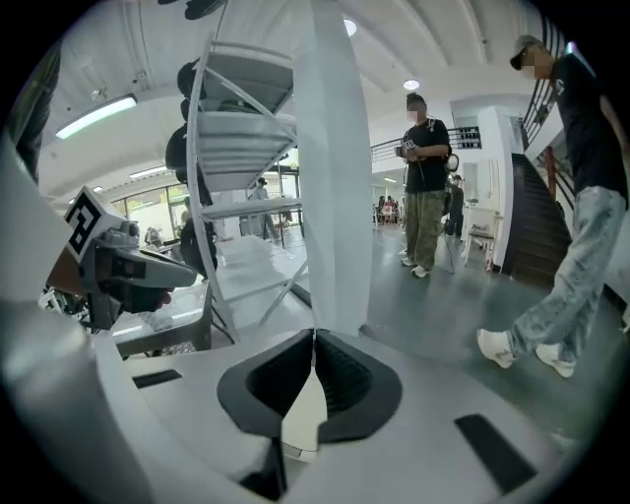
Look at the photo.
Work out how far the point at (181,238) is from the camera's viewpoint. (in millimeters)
about 487mm
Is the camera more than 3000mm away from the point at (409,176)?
no
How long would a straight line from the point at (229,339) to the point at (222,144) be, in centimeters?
about 149.6cm
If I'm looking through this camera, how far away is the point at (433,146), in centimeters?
about 88.5cm
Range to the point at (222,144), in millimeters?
about 675mm
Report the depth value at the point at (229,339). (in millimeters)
about 1113mm
